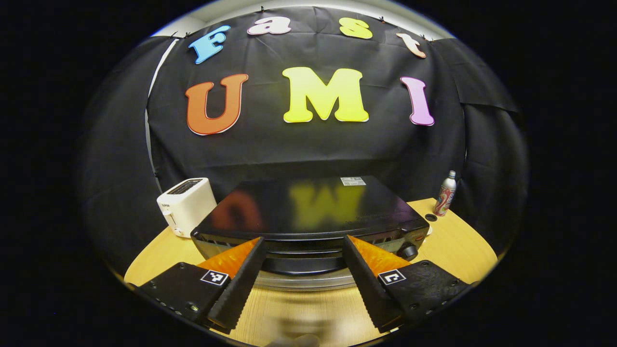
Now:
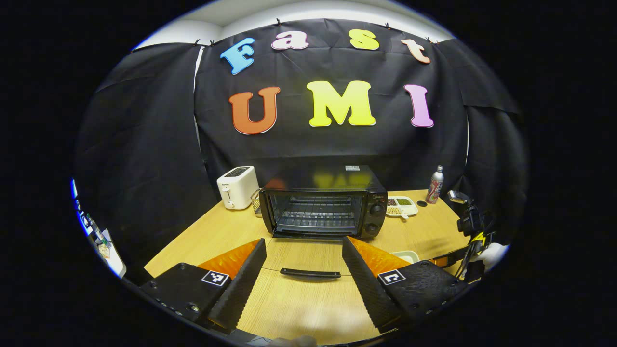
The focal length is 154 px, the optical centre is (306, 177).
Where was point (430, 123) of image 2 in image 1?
[430, 121]
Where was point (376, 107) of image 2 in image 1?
[369, 100]
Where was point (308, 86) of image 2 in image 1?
[285, 72]
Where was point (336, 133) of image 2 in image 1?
[319, 132]
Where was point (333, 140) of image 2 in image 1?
[315, 140]
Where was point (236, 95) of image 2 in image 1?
[195, 87]
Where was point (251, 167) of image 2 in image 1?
[205, 180]
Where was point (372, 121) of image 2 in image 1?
[364, 117]
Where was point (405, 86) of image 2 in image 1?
[401, 79]
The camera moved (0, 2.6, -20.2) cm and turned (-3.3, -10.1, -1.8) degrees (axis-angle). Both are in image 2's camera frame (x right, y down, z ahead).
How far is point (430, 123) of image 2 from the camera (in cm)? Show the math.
Match in image 1: (430, 121)
Lens distortion: too large to triangulate
Estimated depth ≈ 58.6 cm
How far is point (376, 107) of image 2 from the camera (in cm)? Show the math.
Match in image 1: (369, 100)
Lens distortion: too large to triangulate
Estimated depth ≈ 63.5 cm
